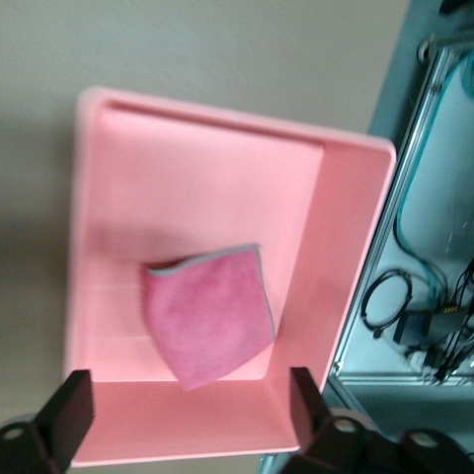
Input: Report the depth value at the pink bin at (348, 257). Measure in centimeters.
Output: 35.6 cm
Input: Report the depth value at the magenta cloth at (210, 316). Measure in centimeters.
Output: 39.9 cm
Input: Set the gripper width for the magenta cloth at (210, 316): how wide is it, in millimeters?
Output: 133 mm
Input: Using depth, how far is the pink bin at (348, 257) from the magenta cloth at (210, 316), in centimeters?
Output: 15.0 cm
